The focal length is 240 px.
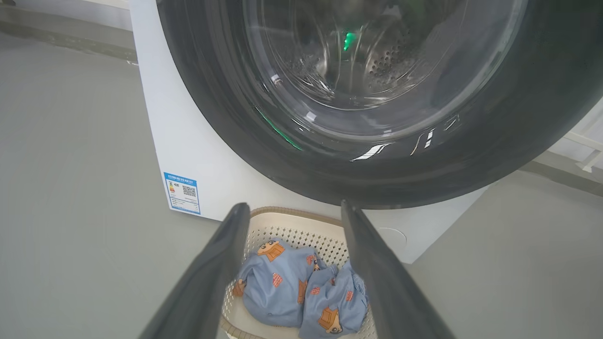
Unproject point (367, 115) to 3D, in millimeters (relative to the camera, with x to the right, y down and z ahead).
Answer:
(102, -83, 368)

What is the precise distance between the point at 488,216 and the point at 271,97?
899mm

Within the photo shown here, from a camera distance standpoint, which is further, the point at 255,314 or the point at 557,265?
the point at 557,265

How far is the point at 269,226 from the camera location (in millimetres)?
475

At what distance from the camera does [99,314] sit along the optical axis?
0.37m

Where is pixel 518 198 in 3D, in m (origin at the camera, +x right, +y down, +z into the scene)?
(0.927, 0.123, 0.963)

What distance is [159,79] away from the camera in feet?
1.17

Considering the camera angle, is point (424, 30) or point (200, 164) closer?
point (424, 30)

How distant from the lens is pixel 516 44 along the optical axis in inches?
10.02

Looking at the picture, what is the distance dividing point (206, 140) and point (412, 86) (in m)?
0.34

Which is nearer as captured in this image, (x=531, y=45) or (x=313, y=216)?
(x=531, y=45)

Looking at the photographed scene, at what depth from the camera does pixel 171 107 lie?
38.1cm

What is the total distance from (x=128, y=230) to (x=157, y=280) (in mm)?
145

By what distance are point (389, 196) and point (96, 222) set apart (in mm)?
608

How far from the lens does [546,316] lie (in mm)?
546

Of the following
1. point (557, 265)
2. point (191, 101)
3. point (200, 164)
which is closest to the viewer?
point (191, 101)

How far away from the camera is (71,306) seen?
37.3cm

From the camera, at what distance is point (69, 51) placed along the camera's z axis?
1.16 metres

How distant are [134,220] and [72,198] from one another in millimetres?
165

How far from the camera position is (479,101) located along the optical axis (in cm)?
29.4

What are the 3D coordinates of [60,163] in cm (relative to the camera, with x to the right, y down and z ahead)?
(-63.2, -1.6, 60.2)

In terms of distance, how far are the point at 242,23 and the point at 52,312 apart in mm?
544

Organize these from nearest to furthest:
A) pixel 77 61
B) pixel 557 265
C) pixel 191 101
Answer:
pixel 191 101 < pixel 557 265 < pixel 77 61
